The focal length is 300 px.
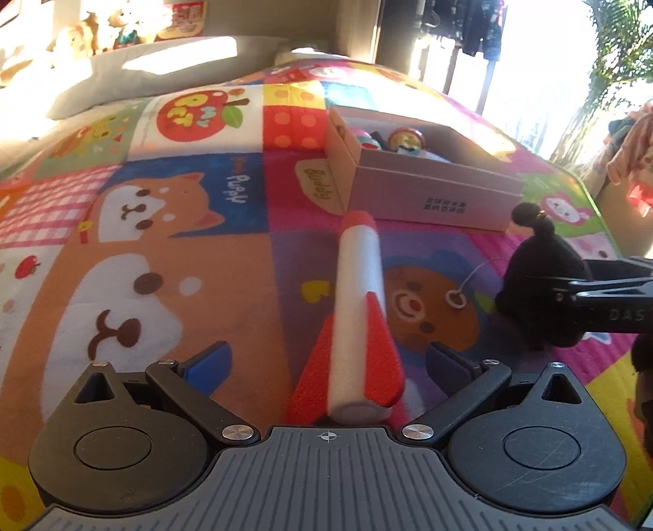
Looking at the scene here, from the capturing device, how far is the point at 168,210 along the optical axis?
258mm

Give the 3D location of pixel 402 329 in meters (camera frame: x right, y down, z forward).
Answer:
(0.048, 0.039, 0.192)

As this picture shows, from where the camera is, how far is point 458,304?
216 mm

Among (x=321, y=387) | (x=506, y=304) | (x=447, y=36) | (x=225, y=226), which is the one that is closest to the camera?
(x=321, y=387)

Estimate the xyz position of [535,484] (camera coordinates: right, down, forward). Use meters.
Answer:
(0.039, 0.041, 0.036)

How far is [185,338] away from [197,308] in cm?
2.4

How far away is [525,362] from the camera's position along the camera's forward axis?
17.9 cm

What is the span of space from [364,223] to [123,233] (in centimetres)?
20.6

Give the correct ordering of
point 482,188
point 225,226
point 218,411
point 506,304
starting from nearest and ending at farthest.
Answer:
point 218,411, point 506,304, point 225,226, point 482,188

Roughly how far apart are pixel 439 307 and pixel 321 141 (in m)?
0.313

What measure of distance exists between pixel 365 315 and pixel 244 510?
0.115m

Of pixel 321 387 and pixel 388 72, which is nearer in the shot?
pixel 321 387

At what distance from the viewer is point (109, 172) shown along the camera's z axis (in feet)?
0.999

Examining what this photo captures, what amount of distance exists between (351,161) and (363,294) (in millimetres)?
151

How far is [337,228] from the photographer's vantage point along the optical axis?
26.8 cm

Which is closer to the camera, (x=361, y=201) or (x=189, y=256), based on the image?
(x=189, y=256)

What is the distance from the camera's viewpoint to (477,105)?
2.517 m

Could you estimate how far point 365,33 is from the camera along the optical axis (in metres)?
0.914

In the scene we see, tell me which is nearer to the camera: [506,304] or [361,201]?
[506,304]

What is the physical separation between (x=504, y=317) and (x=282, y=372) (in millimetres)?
174

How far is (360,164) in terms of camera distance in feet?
0.818

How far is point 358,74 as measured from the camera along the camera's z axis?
0.525 meters

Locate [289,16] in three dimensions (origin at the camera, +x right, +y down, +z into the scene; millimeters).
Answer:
(-187, -1255, 1124)
